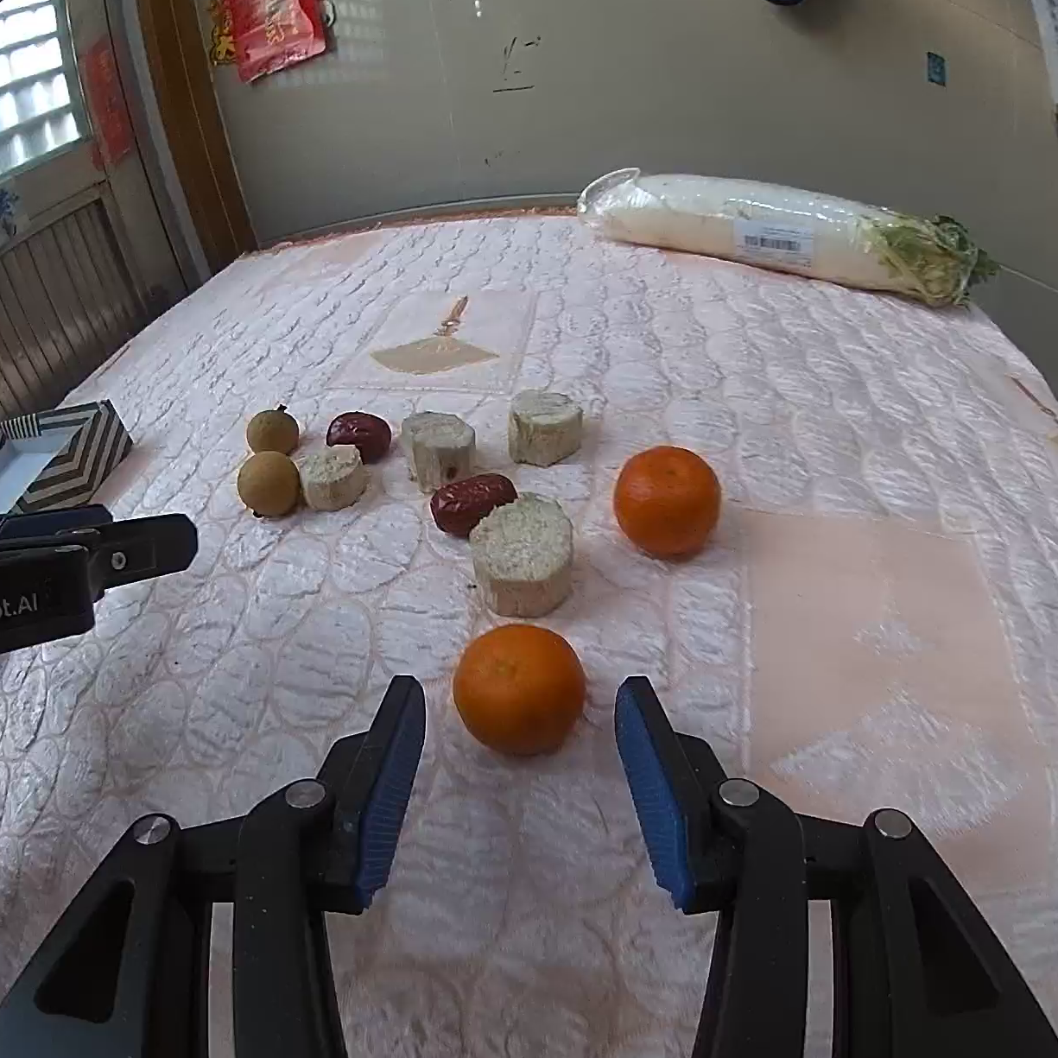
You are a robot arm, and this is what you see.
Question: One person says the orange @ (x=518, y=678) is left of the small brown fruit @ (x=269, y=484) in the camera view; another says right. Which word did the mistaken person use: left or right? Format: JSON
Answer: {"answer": "left"}

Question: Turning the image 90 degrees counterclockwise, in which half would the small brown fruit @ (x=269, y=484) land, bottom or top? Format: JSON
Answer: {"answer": "bottom"}

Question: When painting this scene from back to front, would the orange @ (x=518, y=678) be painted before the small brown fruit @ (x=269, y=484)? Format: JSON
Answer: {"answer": "no"}

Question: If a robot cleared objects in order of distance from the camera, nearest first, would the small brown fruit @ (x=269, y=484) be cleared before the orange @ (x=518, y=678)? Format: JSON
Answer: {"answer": "no"}

